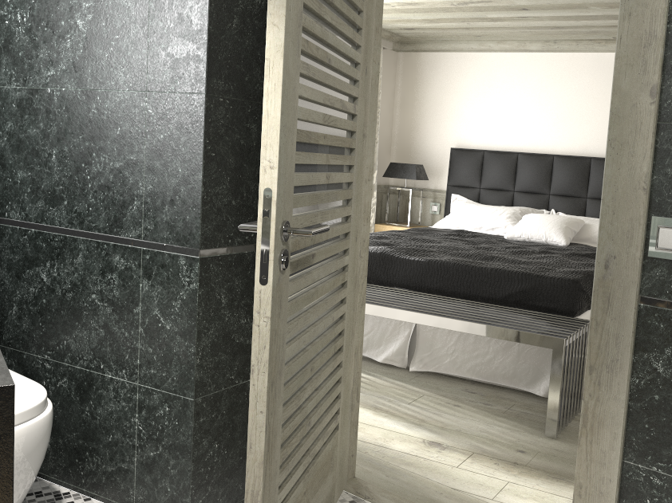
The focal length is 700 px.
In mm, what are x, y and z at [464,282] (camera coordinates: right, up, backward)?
(855, -211, -4624)

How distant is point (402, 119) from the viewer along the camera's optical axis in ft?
26.5

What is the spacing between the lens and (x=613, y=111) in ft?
6.91

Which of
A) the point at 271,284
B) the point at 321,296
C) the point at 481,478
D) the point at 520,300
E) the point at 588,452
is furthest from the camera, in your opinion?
the point at 520,300

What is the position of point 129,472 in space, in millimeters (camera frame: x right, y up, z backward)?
(-783, -855, -2909)

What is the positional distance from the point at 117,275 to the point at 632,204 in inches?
76.0

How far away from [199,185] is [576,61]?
5455 millimetres

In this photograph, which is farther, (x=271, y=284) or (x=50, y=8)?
(x=50, y=8)

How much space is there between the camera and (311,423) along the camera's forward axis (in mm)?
2506

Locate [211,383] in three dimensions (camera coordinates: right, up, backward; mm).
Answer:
(-454, -491, -2746)

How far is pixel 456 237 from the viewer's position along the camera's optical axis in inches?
246

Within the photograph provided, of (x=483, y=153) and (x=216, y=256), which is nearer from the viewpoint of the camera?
(x=216, y=256)

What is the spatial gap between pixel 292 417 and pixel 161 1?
1534 mm

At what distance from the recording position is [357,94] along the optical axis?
106 inches

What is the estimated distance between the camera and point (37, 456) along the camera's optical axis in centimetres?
262

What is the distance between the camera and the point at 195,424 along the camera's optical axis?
106 inches

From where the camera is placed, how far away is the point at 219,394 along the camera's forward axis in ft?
9.15

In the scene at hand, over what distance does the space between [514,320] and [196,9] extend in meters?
2.45

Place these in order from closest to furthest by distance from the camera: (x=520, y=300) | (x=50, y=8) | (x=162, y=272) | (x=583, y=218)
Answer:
(x=162, y=272) → (x=50, y=8) → (x=520, y=300) → (x=583, y=218)

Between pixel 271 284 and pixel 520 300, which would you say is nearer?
pixel 271 284

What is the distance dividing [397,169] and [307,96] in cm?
560

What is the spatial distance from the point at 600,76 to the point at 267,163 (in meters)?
5.77

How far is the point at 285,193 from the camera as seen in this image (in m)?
2.02
